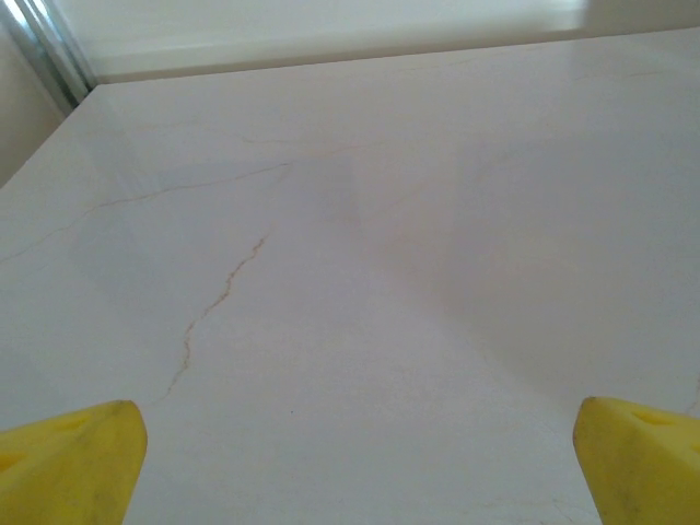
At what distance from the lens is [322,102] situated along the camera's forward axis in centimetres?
34.0

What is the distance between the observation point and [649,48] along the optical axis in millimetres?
339

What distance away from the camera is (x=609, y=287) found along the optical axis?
192 mm

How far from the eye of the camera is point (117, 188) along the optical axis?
29.2cm

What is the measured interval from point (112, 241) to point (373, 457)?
199mm

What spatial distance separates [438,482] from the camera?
0.147 meters

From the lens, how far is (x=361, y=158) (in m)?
0.283

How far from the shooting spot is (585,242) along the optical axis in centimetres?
21.2

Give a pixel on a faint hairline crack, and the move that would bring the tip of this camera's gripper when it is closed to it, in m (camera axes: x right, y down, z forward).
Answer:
[213,306], offset (-0.069, -0.013, 0.119)

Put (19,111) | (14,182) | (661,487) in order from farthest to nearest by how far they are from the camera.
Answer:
(19,111) > (14,182) > (661,487)

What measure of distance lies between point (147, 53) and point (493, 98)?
12.85 inches

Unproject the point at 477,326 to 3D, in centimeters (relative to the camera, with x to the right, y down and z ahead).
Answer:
(5.5, 2.8, 18.7)

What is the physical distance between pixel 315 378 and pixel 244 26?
1.143 ft

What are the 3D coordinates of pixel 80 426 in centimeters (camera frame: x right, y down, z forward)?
(-5.0, 3.0, 7.9)

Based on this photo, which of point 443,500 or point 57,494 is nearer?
point 57,494

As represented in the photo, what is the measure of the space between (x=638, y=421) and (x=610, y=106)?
28.2cm

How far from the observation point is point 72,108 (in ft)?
1.322

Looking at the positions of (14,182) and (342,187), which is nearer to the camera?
(342,187)
